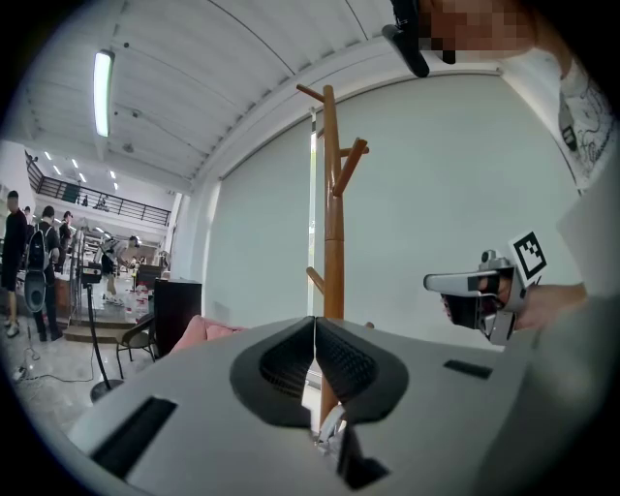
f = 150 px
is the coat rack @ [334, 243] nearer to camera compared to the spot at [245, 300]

Yes.

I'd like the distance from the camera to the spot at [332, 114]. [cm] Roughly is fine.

28 cm.

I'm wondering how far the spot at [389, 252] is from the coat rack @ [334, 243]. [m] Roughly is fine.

0.50 m.

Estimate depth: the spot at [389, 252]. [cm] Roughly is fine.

61 cm.

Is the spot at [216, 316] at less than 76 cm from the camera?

No.

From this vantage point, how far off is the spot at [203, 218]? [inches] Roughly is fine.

73 in.

